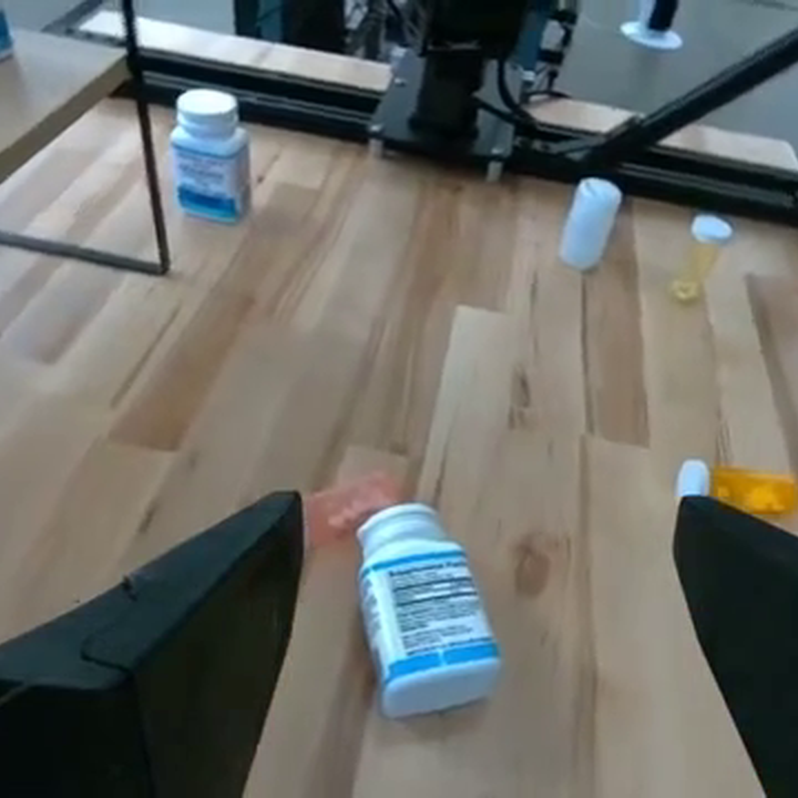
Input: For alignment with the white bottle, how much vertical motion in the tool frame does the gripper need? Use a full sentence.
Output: For the arm to point straight at the white bottle, its up/down shift in the gripper's own frame is 5 inches down.
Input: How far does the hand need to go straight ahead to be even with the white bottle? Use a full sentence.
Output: Along the tool axis, the white bottle sits beyond the tool tip by 6 inches.
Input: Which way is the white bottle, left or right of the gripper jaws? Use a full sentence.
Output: With the gripper as reference, the white bottle sits to the left.
